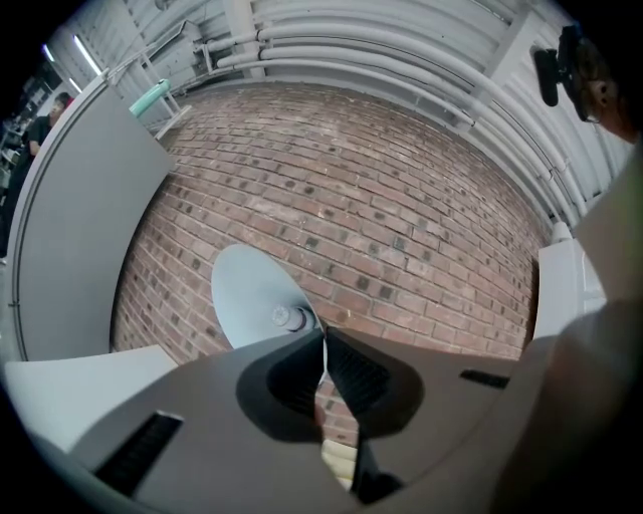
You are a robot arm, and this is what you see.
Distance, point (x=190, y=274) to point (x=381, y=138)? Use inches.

39.3

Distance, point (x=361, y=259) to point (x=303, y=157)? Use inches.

18.4

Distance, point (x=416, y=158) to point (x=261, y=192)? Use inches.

27.8

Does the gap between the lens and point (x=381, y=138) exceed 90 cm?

No

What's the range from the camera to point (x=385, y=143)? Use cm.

58.7

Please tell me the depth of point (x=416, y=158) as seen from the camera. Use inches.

22.6

